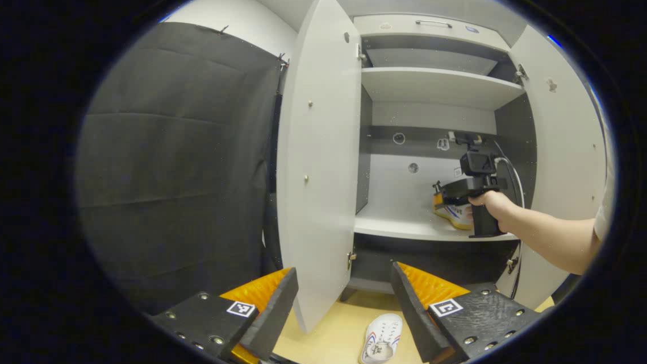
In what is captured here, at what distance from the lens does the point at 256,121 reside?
883mm

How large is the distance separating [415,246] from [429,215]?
0.610 feet

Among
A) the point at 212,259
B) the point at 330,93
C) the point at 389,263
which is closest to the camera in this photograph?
the point at 330,93

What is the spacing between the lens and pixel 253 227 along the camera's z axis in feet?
3.137

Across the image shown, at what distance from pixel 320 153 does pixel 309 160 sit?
3.0 centimetres

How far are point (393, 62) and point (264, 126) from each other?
75.0cm

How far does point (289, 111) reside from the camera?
0.578ft

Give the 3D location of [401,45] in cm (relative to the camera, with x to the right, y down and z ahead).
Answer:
(23.1, -48.2, 36.8)

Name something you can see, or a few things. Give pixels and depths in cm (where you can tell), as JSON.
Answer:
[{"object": "floor shoe", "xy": [380, 340]}, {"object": "cabinet shelf", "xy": [396, 226], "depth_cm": 39.3}]

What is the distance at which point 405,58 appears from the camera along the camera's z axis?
44.0 cm

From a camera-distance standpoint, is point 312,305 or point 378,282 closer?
point 312,305

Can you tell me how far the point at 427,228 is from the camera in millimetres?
365

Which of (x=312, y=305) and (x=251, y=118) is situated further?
(x=251, y=118)

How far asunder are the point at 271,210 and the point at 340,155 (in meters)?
0.737

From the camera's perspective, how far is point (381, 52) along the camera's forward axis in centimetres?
43.7

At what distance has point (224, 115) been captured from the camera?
82.6 cm

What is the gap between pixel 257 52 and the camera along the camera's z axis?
2.910 feet

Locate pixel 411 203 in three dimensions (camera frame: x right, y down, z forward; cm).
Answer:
(28.9, 8.4, 54.4)
